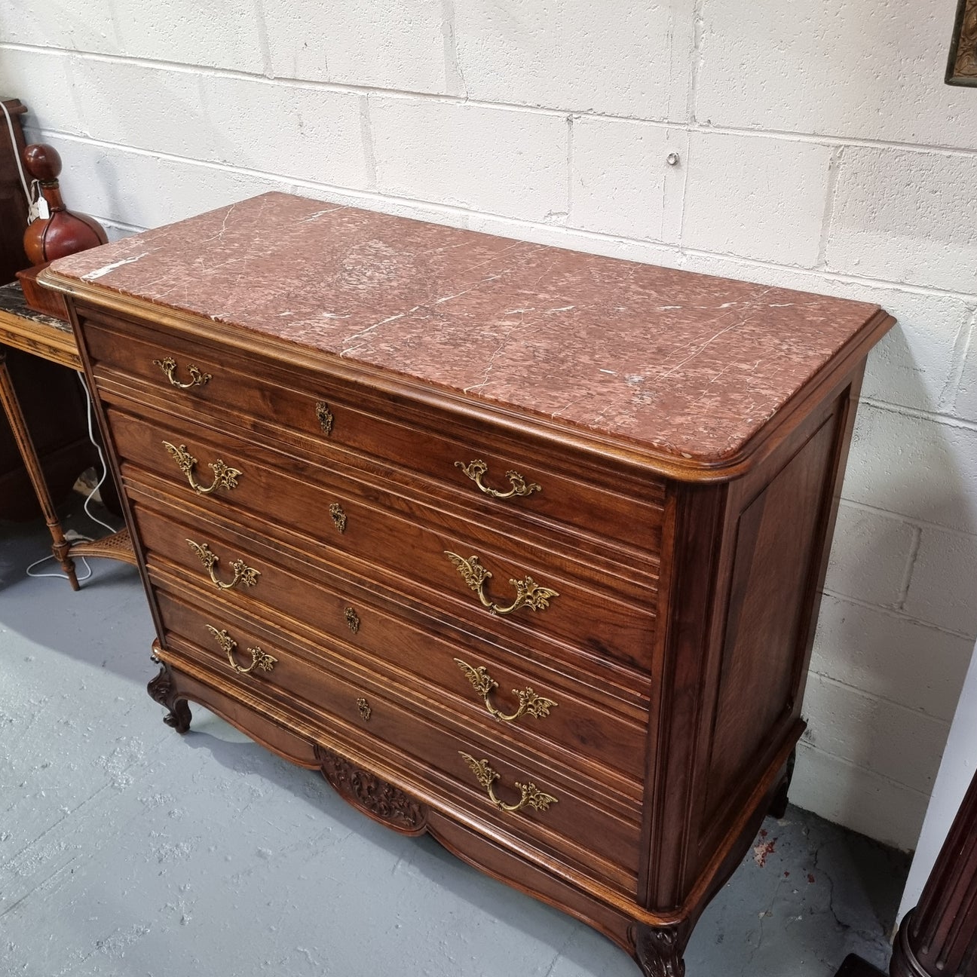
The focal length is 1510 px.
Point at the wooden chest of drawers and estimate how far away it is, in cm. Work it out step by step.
Position in the image: (482, 534)
Opposite edges: (90, 252), (789, 749)
Apparent size = sqrt((789 - 90)^2 + (749 - 252)^2) = 858 px
Real size: about 133.3 cm
Depth = focal length * real size / apparent size = 1510 * 133.3 / 858 = 234.6 cm
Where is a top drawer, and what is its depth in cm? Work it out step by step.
Position in the image: (380, 433)
Opposite edges: (84, 337), (659, 519)
Apparent size = sqrt((659 - 84)^2 + (519 - 337)^2) = 603 px
Real size: about 88.5 cm
Depth = focal length * real size / apparent size = 1510 * 88.5 / 603 = 221.6 cm
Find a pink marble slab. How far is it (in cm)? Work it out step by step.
Position in the image: (497, 317)
Opposite edges: (65, 258), (876, 337)
Apparent size = sqrt((876 - 65)^2 + (337 - 258)^2) = 815 px
Real size: about 125.1 cm
Depth = focal length * real size / apparent size = 1510 * 125.1 / 815 = 231.8 cm
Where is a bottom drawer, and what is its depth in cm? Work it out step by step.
Position in the image: (409, 743)
Opposite edges: (157, 602), (635, 861)
Apparent size = sqrt((635 - 157)^2 + (861 - 602)^2) = 544 px
Real size: about 92.1 cm
Depth = focal length * real size / apparent size = 1510 * 92.1 / 544 = 255.6 cm
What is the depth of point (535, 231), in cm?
266.3
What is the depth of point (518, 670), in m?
2.293
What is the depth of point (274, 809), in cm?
290.7
